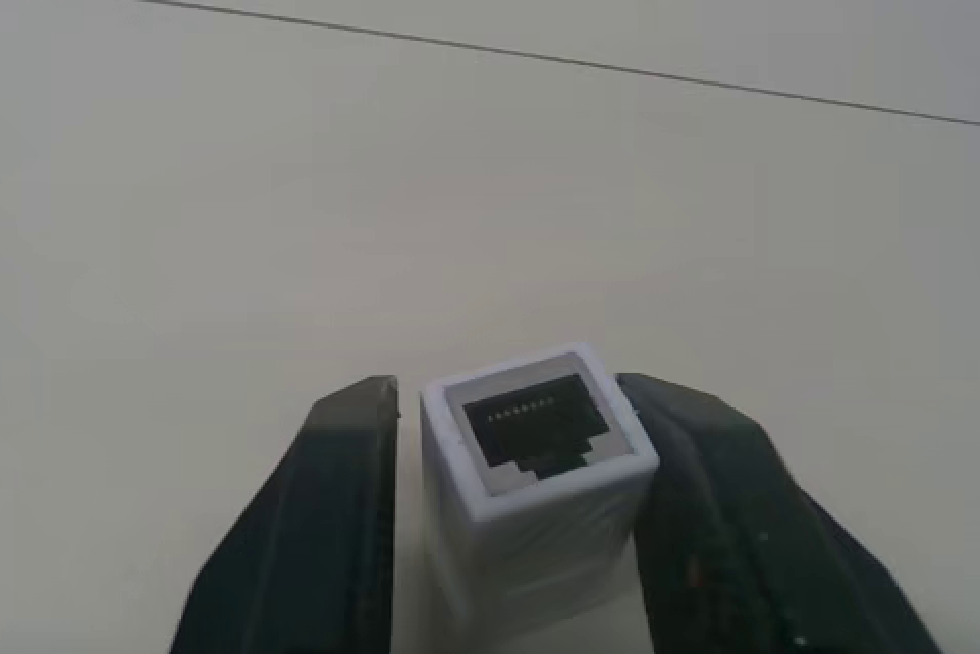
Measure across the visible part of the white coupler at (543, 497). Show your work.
True size ≈ 2.9 cm
Opposite edges: (509, 362), (572, 613)
Size in the image = √((572 - 509)² + (613 - 362)²) = 259 px
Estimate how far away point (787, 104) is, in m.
0.17
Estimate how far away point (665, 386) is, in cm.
9.1
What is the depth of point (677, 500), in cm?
7.7
